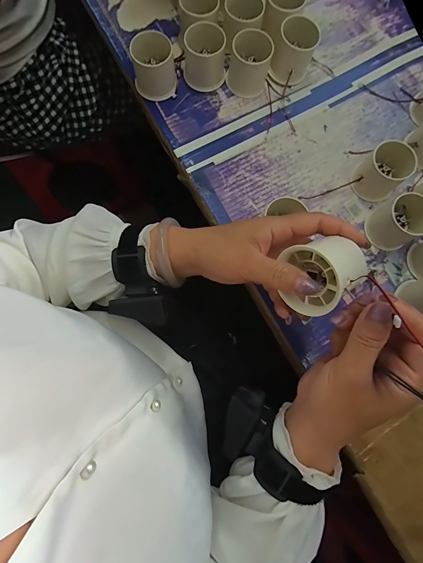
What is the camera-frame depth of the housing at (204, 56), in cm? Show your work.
Edges: (204, 21), (204, 92)
Real size across the view ≈ 9.3 cm
Apparent size = 92 − 21 = 71 px
Focal length ≈ 290 px
Depth = focal length × real size ÷ apparent size = 290 × 9.3 ÷ 71 = 38.0 cm
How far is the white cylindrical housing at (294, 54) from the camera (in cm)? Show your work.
Edges: (305, 16), (282, 84)
Real size across the view ≈ 9.4 cm
Apparent size = √((305 − 282)² + (84 − 16)²) = 72 px
Depth = focal length × real size ÷ apparent size = 290 × 9.4 ÷ 72 = 37.9 cm
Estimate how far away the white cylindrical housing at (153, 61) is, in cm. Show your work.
Edges: (148, 30), (160, 101)
Real size across the view ≈ 9.2 cm
Apparent size = √((160 − 148)² + (101 − 30)²) = 72 px
Depth = focal length × real size ÷ apparent size = 290 × 9.2 ÷ 72 = 37.1 cm
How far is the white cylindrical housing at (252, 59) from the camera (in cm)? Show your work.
Edges: (256, 28), (242, 97)
Real size across the view ≈ 9.1 cm
Apparent size = √((256 − 242)² + (97 − 28)²) = 70 px
Depth = focal length × real size ÷ apparent size = 290 × 9.1 ÷ 70 = 37.7 cm
